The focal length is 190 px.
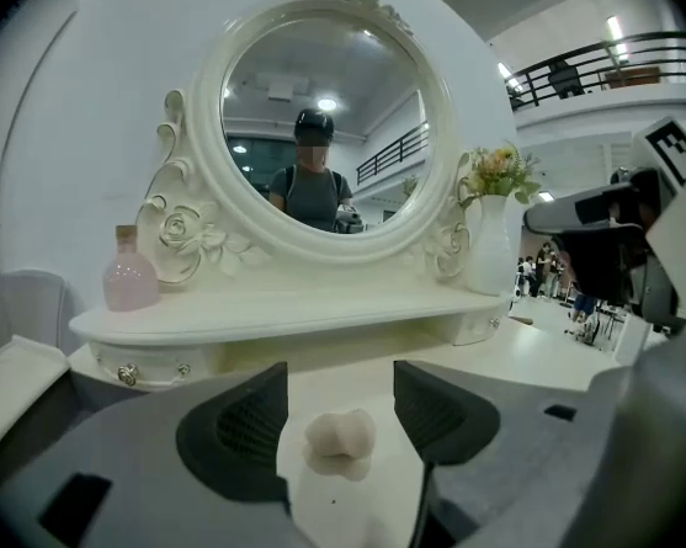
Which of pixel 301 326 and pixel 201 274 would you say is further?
pixel 201 274

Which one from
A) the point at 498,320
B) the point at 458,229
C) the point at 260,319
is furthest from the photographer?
the point at 458,229

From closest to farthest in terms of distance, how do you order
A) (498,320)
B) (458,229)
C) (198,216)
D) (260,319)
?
(260,319) < (198,216) < (498,320) < (458,229)

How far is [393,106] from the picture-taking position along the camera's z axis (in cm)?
331.9

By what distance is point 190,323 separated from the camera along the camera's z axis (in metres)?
0.153

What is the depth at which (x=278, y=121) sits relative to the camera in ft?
11.056

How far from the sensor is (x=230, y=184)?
8.58 inches

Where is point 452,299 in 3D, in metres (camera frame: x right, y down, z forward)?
(0.190, 0.045, 0.295)

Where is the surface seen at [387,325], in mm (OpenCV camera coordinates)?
(88, 102, 355)

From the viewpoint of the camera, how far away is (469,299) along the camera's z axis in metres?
0.290

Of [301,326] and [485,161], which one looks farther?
[485,161]

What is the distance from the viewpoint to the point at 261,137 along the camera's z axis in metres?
3.515

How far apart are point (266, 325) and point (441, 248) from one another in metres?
0.367

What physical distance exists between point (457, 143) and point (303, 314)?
493 mm

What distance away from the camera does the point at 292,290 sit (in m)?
0.292

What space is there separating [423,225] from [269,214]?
10.93 inches

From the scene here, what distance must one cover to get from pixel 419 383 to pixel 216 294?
0.281 m

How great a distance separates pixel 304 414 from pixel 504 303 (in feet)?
1.327

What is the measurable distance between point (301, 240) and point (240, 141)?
16.235 ft

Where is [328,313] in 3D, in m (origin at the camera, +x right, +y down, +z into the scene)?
(-0.017, 0.046, 0.214)

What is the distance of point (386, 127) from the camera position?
3.668 m

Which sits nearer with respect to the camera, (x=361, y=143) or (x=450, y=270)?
(x=450, y=270)

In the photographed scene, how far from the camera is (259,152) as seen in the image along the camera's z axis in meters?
3.621
